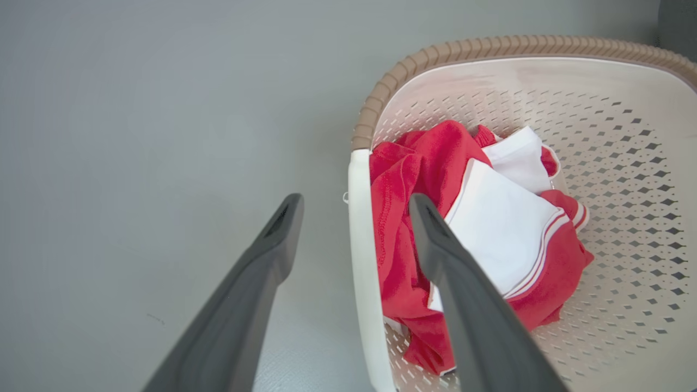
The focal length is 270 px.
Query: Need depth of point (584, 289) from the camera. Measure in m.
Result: Somewhere near 0.243 m.
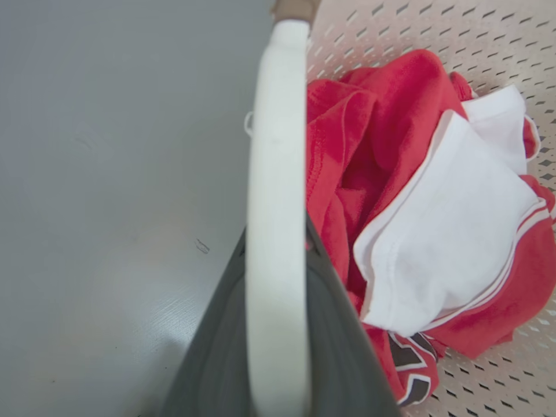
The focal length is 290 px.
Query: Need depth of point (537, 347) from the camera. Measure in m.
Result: Somewhere near 0.189 m.
